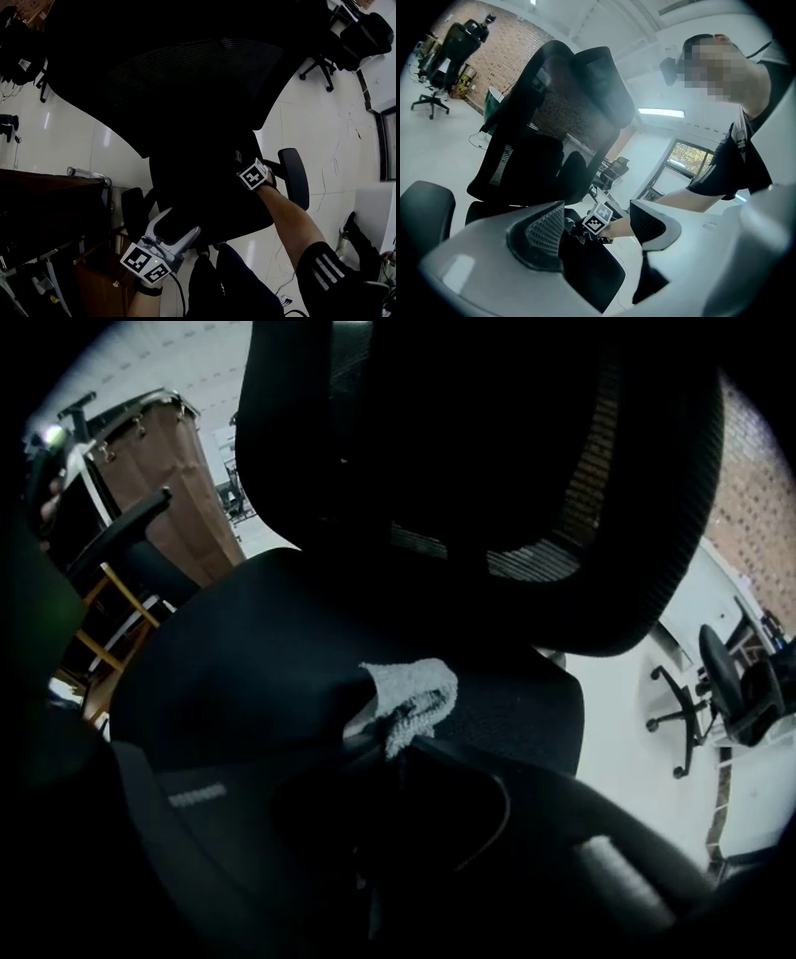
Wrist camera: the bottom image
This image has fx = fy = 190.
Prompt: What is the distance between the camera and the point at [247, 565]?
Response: 26.0 centimetres

